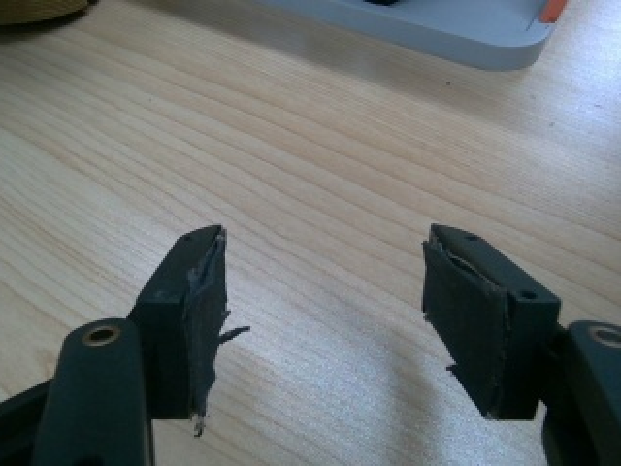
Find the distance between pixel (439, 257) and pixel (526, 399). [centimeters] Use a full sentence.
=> Pixel (526, 399) lies at a distance from pixel (439, 257) of about 3.1cm.
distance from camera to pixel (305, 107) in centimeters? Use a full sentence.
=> As far as I can tell, pixel (305, 107) is 18.8cm from the camera.
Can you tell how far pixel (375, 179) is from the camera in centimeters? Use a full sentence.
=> Seen from the camera, pixel (375, 179) lies at a depth of 16.3cm.
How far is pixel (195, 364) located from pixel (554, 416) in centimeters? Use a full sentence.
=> Taking depth into account, pixel (195, 364) and pixel (554, 416) are 5.9cm apart.
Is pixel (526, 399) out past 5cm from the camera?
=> yes
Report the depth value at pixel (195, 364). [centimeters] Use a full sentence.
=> From where the picture was taken, pixel (195, 364) is about 7.1cm away.
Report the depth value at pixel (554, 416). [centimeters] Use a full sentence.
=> The scene depth at pixel (554, 416) is 6.9cm.
